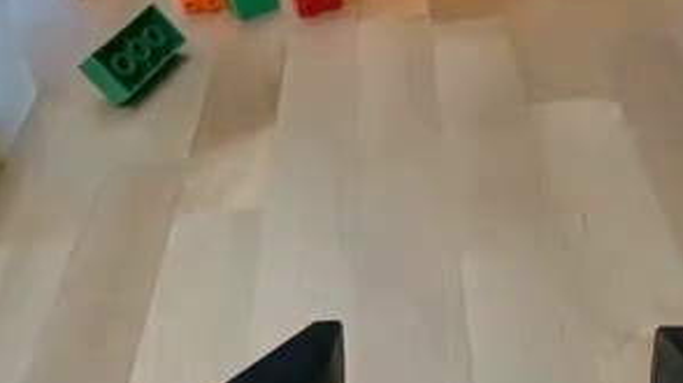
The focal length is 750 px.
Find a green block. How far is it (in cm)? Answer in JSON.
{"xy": [128, 61], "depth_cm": 45.8}
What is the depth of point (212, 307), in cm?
33.4
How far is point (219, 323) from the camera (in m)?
0.33
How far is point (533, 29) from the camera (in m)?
0.47
